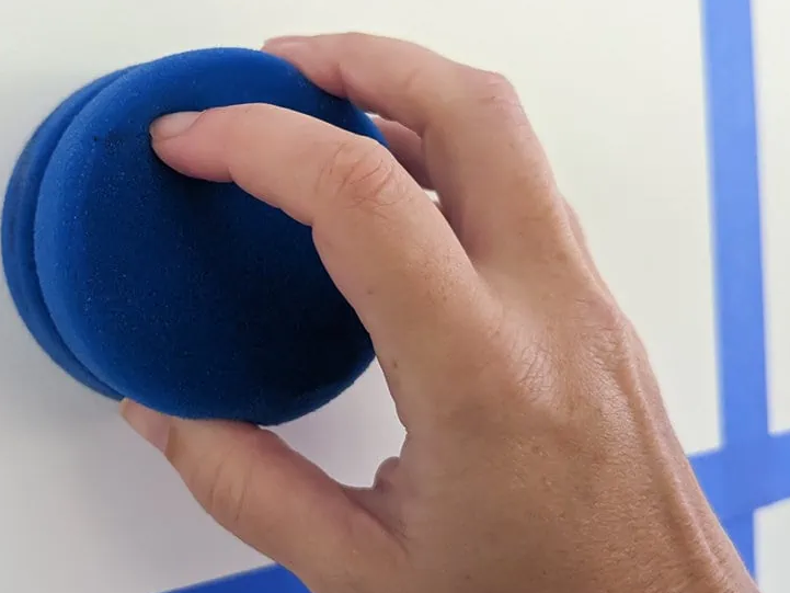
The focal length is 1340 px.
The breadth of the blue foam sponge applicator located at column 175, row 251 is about 9.8 cm.
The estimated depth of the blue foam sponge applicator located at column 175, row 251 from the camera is 32.7 cm.
